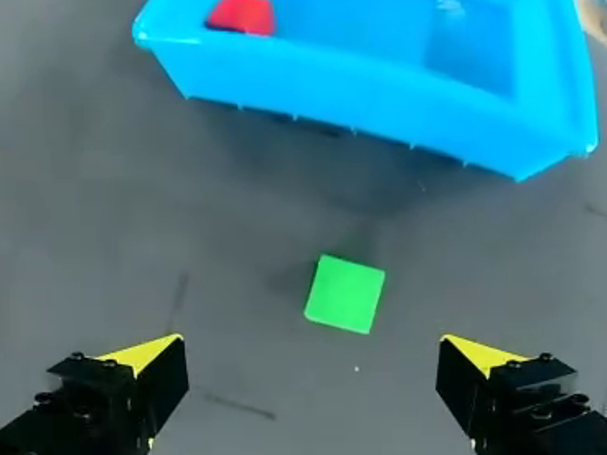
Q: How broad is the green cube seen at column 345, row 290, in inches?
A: 1.2 in.
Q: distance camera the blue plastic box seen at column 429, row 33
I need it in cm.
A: 20.9 cm.
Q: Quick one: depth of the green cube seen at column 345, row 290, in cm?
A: 15.3 cm.
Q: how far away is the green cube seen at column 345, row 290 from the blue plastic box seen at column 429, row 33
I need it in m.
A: 0.181 m.
